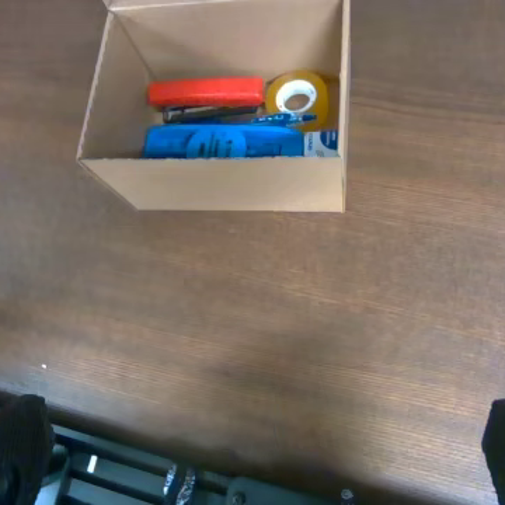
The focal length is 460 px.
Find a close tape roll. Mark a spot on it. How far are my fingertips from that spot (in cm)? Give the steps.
Where the fingertips would meet: at (268, 418), depth ≈ 9.5 cm
Close tape roll: at (299, 83), depth ≈ 41.1 cm
Ahead = object depth − fingertip depth = 41.1 − 9.5 = 31.6 cm
Right of the fingertips ≈ 2.7 cm
Down from the fingertips ≈ -18.6 cm
Straight-line distance = √(ahead² + right² + down²) = √(31.6² + 2.7² + (-18.6)²) = 36.8 cm
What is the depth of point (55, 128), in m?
0.467
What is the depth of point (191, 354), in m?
0.379
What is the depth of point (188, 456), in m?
0.358
